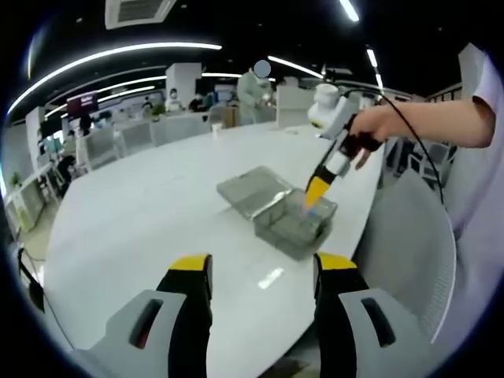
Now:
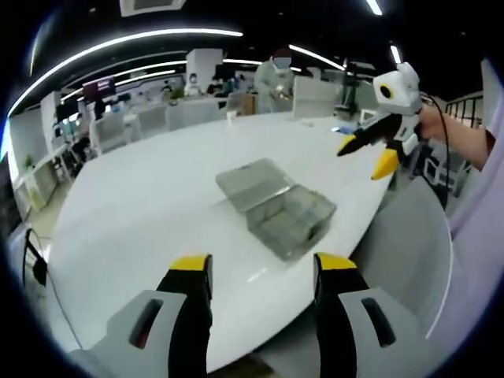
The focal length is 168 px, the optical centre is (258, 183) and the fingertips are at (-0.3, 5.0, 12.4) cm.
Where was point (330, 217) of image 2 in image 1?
[333, 216]
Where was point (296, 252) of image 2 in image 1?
[307, 251]
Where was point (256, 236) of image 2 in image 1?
[265, 240]
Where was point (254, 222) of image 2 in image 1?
[262, 227]
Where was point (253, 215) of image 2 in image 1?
[260, 220]
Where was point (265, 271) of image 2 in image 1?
[278, 274]
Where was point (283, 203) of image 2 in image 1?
[284, 207]
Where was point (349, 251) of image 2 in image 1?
[352, 249]
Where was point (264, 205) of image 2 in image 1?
[269, 210]
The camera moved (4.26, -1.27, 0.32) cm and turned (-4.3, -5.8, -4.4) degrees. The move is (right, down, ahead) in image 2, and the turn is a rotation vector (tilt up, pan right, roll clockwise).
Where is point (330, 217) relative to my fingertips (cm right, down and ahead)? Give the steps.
Same point in image 1: (333, 216)
Lens distortion: small
Without the rotation = (333, 216) rotated by (4.3, 5.8, 4.4) degrees = (351, 211)
Shift in x = 351 − 330 = 21 px
Pixels from centre = 351 − 258 = 93 px
Depth = (focal length × move right − pixels from centre × move ahead) ÷ shift = (168 × 4.26 − 93 × 0.32) ÷ 21 = (715.68 − 29.76) ÷ 21 = 685.92 ÷ 21 = 32.7 cm
Right of the camera ≈ 15.2 cm
Down from the camera ≈ 7.3 cm
From the fingertips = (right, down, depth) − fingertips = (15.2, 7.3, 32.7) − (-0.3, 5.0, 12.4) = (15.5, 2.3, 20.3) cm
Is that point where the fingertips would close? no
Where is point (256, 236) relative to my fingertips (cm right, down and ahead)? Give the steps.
Same point in image 1: (265, 240)
Lens distortion: small
Without the rotation = (265, 240) rotated by (4.3, 5.8, 4.4) degrees = (278, 228)
Shift in x = 278 − 256 = 22 px
Pixels from centre = 278 − 258 = 20 px
Depth = (focal length × move right − pixels from centre × move ahead) ÷ shift = (168 × 4.26 − 20 × 0.32) ÷ 22 = (715.68 − 6.4) ÷ 22 = 709.28 ÷ 22 = 32.2 cm
Right of the camera ≈ -0.5 cm
Down from the camera ≈ 10.7 cm
From the fingertips = (right, down, depth) − fingertips = (-0.5, 10.7, 32.2) − (-0.3, 5.0, 12.4) = (-0.2, 5.7, 19.8) cm
Is that point where the fingertips would close? no
